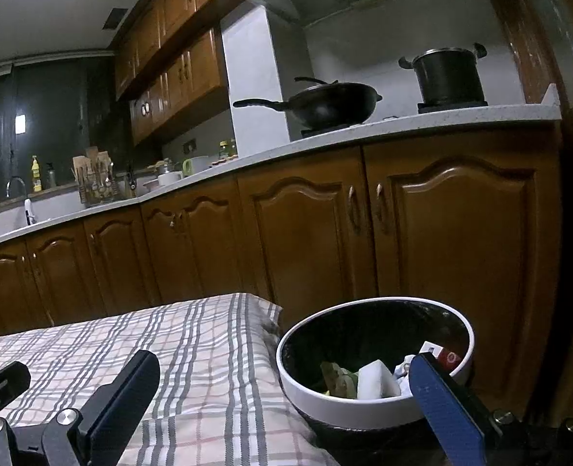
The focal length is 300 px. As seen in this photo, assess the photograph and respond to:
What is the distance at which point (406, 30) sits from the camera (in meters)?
0.993

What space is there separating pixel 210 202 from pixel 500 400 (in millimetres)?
1153

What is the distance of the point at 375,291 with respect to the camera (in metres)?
0.733

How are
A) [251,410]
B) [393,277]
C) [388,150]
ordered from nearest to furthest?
[251,410] < [388,150] < [393,277]

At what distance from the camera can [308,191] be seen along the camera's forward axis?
804 millimetres

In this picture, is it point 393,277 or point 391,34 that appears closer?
point 393,277

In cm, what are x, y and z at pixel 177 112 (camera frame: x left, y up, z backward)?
(65.4, 74.9, -164.1)

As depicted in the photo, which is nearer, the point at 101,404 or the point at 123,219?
the point at 101,404

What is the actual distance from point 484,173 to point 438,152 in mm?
107

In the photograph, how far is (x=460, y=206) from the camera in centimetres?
55.4

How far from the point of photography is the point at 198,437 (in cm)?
19.6

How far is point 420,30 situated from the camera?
954mm

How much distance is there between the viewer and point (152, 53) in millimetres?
1511

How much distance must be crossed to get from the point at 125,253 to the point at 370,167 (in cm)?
141.2

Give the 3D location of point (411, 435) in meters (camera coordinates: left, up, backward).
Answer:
(-0.102, -0.158, -0.184)

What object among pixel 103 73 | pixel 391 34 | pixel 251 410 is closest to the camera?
pixel 251 410

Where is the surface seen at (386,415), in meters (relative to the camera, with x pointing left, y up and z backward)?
(-0.076, -0.132, -0.184)

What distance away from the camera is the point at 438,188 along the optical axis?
0.579 m

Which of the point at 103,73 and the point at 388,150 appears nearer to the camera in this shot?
the point at 388,150

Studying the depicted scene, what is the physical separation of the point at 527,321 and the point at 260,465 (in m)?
0.629

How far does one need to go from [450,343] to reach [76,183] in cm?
221.0

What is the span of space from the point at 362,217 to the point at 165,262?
1165 mm

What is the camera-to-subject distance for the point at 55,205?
1.574 metres
